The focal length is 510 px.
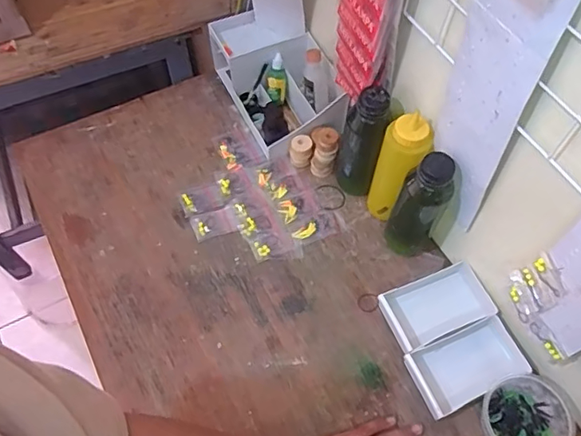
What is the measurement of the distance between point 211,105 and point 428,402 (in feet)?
1.902

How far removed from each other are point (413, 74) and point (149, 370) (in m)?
0.510

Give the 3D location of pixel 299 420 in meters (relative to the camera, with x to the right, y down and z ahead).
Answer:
(0.011, 0.251, 0.638)

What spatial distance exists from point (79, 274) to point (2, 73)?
1.145 ft

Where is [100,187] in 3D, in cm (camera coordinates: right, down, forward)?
(-29.3, -4.7, 80.1)

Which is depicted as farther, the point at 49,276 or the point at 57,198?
the point at 49,276

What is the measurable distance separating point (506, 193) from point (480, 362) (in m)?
0.238

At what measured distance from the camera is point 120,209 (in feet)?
2.574

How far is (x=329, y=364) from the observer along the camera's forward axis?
26.47 inches

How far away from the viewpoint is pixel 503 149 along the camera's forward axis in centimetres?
53.5

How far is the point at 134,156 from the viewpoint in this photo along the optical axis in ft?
2.739

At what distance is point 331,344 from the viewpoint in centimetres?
68.5

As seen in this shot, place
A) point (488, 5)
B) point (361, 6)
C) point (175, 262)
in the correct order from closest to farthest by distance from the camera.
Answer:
point (488, 5), point (361, 6), point (175, 262)

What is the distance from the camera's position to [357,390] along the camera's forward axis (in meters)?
0.654

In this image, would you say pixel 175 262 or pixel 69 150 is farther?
pixel 69 150

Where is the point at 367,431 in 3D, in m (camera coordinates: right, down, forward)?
(0.093, 0.259, 0.622)

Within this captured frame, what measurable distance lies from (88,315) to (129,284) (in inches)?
2.64

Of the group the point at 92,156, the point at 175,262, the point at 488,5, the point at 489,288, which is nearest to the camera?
the point at 488,5

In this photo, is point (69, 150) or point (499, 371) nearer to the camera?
point (499, 371)

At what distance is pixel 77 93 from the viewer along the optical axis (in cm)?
138.4

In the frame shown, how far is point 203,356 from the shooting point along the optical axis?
0.679 metres

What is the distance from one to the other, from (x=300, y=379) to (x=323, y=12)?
53.5cm

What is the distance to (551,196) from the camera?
0.512 meters
